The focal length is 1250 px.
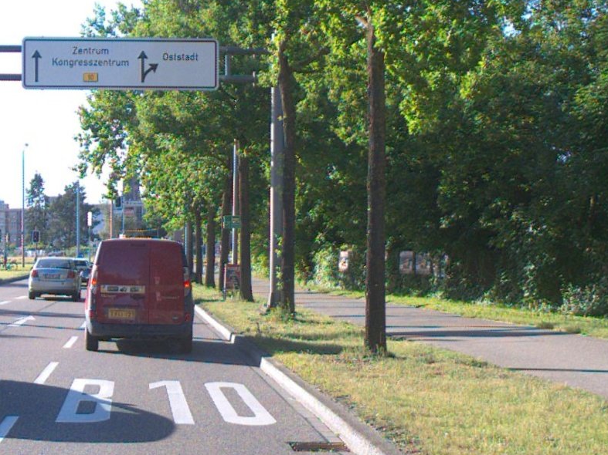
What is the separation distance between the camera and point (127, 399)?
12872mm

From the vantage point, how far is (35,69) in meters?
31.4

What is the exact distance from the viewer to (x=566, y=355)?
688 inches

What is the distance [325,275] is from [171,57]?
26194 mm

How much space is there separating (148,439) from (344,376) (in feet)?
13.8

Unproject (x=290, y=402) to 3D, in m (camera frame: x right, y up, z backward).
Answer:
(-0.14, -1.75, -13.05)

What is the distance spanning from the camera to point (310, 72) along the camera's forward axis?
28.8m

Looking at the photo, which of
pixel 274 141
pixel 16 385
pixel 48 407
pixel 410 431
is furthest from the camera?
pixel 274 141

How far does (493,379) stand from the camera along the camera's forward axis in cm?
1417

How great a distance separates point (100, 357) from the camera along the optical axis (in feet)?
59.1

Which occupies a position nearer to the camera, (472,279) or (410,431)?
(410,431)

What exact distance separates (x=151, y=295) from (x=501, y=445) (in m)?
10.5

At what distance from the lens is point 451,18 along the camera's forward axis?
52.2ft

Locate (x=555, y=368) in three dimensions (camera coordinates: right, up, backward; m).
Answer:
(3.09, -1.66, -15.79)

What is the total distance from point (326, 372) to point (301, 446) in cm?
467

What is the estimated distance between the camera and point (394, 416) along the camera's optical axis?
1068cm

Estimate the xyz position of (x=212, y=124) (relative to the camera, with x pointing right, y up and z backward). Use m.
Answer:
(-2.49, 2.69, -34.09)

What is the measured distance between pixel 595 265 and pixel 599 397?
2440cm

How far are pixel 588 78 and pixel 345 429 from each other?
25886 mm

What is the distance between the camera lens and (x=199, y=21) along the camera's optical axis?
3625cm

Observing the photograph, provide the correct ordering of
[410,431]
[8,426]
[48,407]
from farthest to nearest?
[48,407] → [8,426] → [410,431]

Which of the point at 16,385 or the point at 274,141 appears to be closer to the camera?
the point at 16,385

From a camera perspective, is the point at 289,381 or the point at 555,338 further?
the point at 555,338
